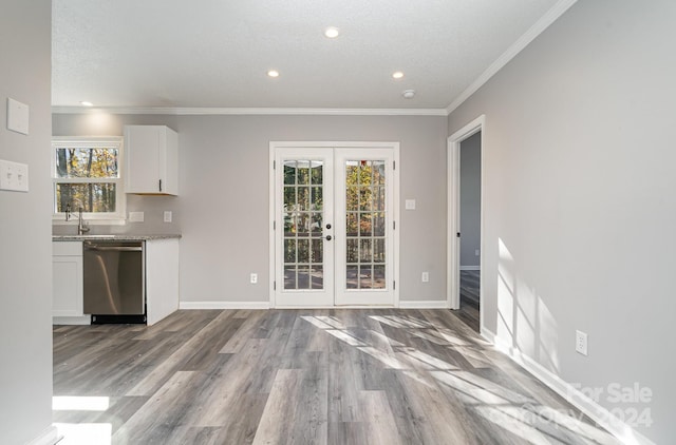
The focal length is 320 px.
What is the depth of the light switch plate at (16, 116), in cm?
136.6
